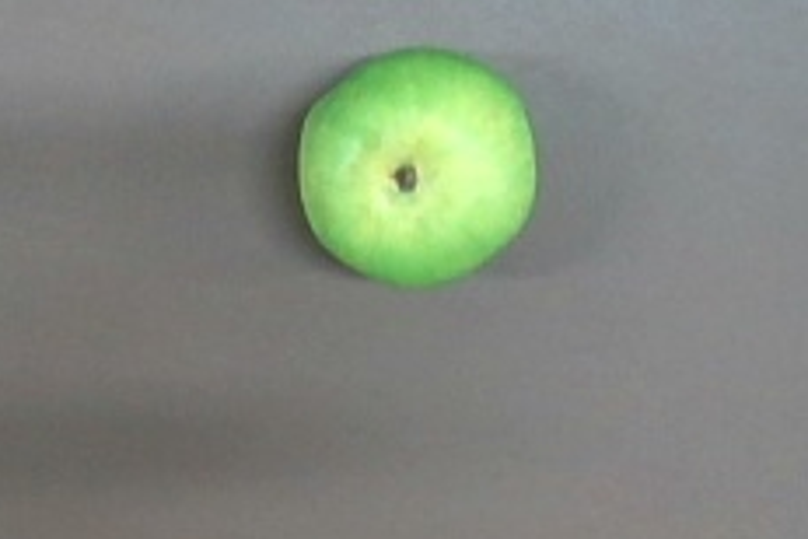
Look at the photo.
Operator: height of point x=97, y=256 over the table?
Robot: Around 0.0 centimetres
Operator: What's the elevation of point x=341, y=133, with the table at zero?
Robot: Around 5.9 centimetres
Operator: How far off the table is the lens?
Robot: Around 49.3 centimetres
